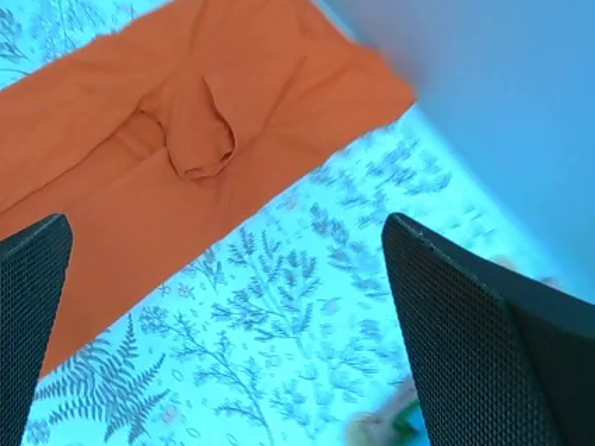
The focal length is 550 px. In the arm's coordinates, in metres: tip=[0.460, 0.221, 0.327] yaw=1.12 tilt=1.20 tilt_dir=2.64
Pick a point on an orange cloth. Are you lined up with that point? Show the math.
Orange cloth: pixel (165, 130)
Spot straight below the gripper: (182, 303)
Gap right in the image ≈ -0.019 m
Gap up in the image ≈ 0.150 m
Image right, in the arm's axes = (cos(yaw), sin(yaw)) = (cos(1.12), sin(1.12)) = (0.436, 0.900)
Image up, in the arm's axes = (-sin(yaw), cos(yaw)) = (-0.900, 0.436)
Move = gap right × image right + gap up × image up = -0.019 × (0.436, 0.900) + 0.150 × (-0.900, 0.436) = (-0.143, 0.048) m
New position = tip + move = (0.460, 0.221) + (-0.143, 0.048) = (0.317, 0.269) m
Length of the move = √((-0.143)² + 0.048²) = 0.151 m
Lined up (within 0.02 m)? 0.151 ≥ 0.02, so no
